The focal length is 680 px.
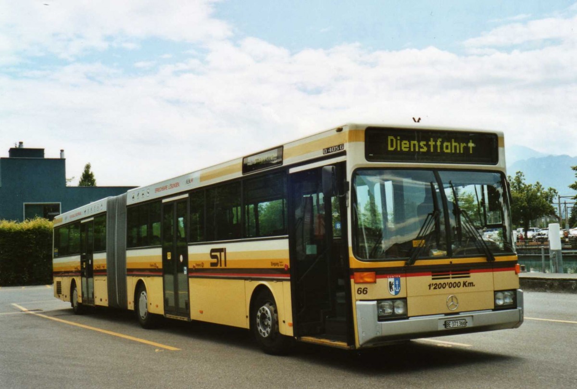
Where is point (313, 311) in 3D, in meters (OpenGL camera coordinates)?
(0.35, -1.61, -9.35)

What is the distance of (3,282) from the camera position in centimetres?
4134

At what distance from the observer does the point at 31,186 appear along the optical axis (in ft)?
176

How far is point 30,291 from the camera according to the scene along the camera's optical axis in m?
34.7

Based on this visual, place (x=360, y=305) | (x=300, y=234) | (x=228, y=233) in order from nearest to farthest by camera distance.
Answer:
(x=360, y=305) → (x=300, y=234) → (x=228, y=233)

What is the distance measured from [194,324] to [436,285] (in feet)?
29.1

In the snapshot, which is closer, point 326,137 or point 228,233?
point 326,137

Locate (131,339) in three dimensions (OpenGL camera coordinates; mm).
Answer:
(-3059, -2816, -13172)

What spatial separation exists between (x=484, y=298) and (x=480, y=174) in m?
1.63

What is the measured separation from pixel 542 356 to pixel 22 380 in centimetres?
677

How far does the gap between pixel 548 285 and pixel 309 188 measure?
1319 centimetres

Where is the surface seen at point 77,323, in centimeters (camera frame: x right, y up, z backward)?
(-534, -327, -1719)

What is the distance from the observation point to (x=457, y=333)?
27.7 feet

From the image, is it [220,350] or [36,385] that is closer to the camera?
[36,385]

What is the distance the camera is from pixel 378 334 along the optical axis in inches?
313

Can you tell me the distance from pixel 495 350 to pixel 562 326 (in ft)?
9.20

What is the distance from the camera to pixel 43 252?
42.4m

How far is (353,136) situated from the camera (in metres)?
8.50

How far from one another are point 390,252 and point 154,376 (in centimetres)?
345

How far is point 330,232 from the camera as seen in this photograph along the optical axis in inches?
351

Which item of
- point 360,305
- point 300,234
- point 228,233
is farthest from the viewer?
point 228,233

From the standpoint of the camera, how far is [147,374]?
8.91m
